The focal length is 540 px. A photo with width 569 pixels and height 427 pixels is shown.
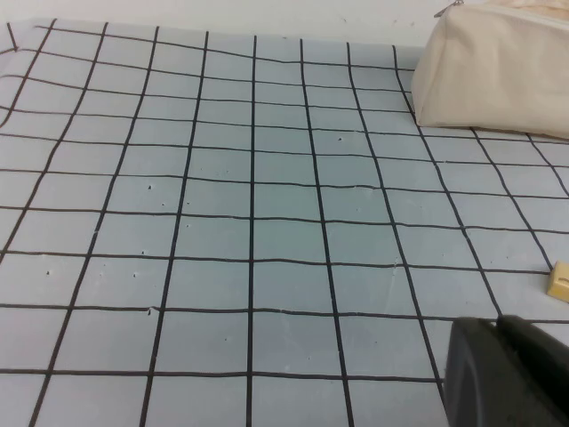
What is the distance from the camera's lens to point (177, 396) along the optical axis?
264mm

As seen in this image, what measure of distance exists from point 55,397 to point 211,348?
77mm

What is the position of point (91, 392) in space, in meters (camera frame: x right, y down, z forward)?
(-0.092, 0.083, 0.262)

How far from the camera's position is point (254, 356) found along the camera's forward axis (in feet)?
0.94

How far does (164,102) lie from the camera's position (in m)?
0.47

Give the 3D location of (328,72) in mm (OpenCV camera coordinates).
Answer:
(48, -151, 547)

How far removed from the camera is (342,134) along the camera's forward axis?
46.1 centimetres

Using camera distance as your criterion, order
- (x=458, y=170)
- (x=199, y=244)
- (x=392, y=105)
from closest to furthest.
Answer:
(x=199, y=244)
(x=458, y=170)
(x=392, y=105)

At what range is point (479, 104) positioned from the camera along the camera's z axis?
0.45m

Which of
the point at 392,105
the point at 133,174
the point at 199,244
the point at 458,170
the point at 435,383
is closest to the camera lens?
the point at 435,383

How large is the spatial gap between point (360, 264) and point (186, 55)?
1.038 feet

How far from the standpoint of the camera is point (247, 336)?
294 mm

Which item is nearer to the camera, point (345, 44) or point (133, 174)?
point (133, 174)

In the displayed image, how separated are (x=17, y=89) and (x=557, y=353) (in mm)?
482

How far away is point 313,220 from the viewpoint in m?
0.37

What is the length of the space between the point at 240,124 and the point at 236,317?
208 mm

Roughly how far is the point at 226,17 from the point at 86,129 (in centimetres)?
21.7

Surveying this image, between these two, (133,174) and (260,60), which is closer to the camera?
(133,174)

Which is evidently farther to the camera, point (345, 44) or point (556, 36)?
point (345, 44)

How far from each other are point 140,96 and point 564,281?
36.3 cm

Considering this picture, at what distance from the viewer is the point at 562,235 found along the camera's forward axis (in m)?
0.39

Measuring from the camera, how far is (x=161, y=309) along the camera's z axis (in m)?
0.30

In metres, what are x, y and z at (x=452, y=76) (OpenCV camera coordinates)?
(0.142, -0.119, 0.446)
